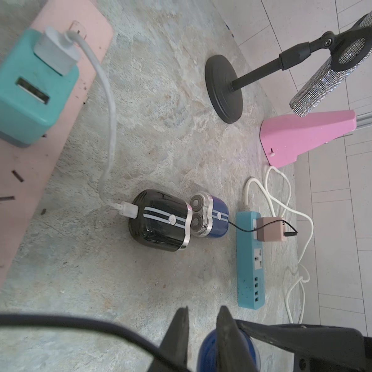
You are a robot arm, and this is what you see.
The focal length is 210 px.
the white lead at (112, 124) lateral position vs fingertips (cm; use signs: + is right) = -8.2
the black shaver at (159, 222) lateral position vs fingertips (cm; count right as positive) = -4.3
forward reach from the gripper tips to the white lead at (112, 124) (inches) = 5.3
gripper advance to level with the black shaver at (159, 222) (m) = 0.108
